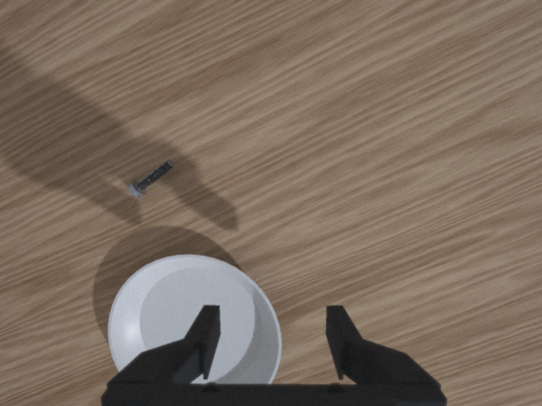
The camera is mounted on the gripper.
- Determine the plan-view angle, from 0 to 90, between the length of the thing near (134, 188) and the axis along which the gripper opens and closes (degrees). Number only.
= 35
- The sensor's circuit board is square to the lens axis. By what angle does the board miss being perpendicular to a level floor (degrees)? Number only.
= 82
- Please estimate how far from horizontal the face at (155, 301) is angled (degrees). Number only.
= 0
